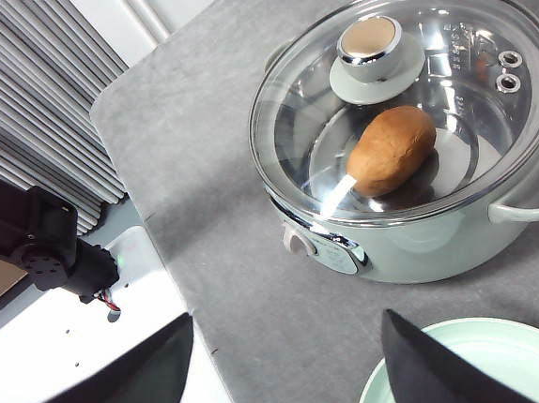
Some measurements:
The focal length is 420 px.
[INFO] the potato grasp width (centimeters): 5.8
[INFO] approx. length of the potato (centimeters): 8.9
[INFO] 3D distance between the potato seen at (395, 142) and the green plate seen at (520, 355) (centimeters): 19.8
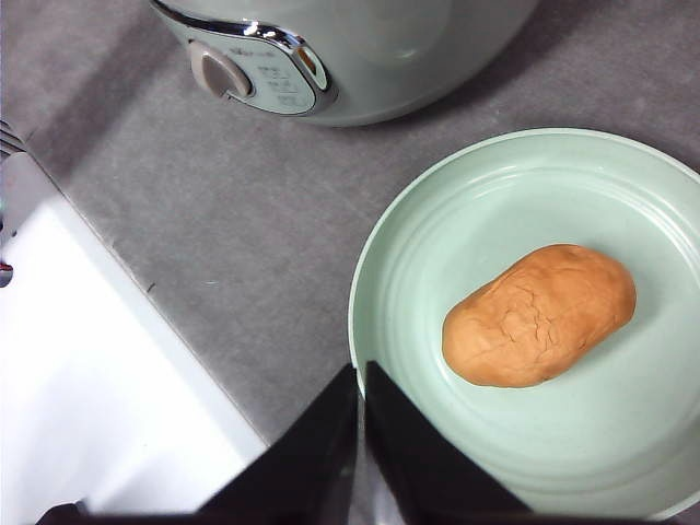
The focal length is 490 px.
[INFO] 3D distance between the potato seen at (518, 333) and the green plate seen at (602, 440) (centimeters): 7.5
